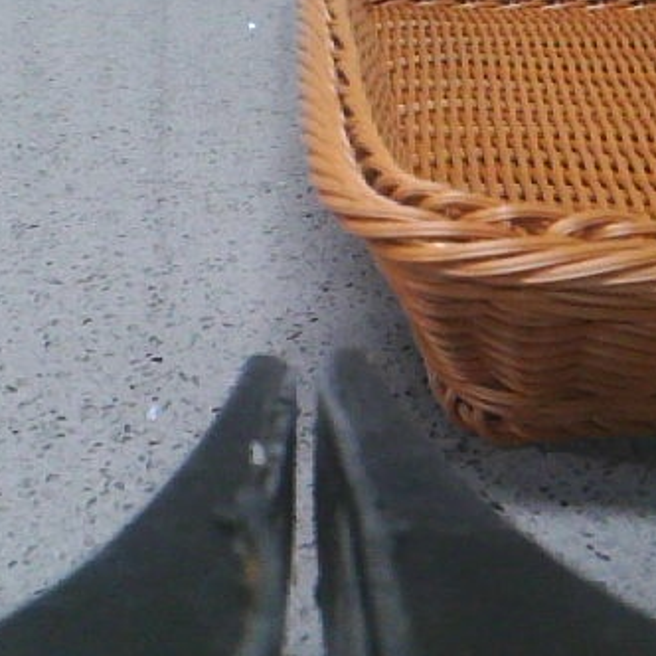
Seen from the wrist camera, the brown woven wicker basket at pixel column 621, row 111 is offset from the fingertips by 11.8 cm right.
The distance from the camera to the brown woven wicker basket is 35.2 cm.
